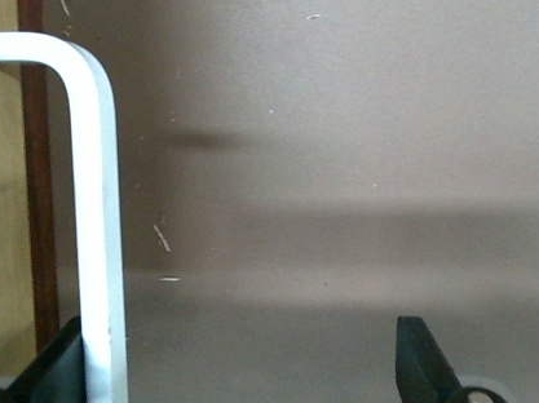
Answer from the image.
> image from the wrist: is it up or down to get on the handle
[a] down
[b] up
b
> Lateral offset, tool tip to the handle?
[a] right by 4.0 centimetres
[b] left by 4.0 centimetres
b
